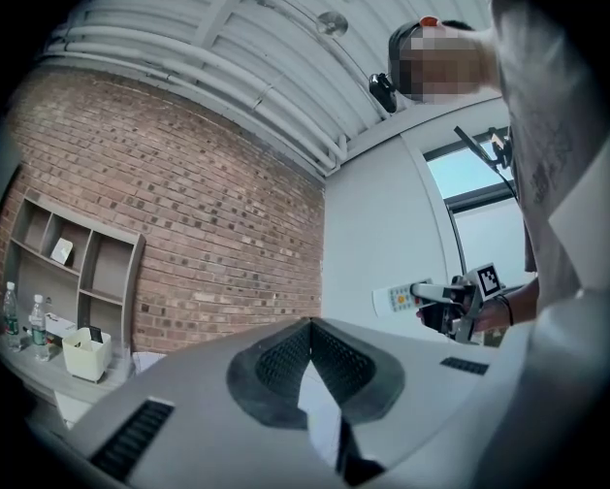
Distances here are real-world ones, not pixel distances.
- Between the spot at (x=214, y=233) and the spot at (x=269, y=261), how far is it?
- Somewhere around 424 mm.
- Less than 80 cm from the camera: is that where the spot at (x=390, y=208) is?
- no
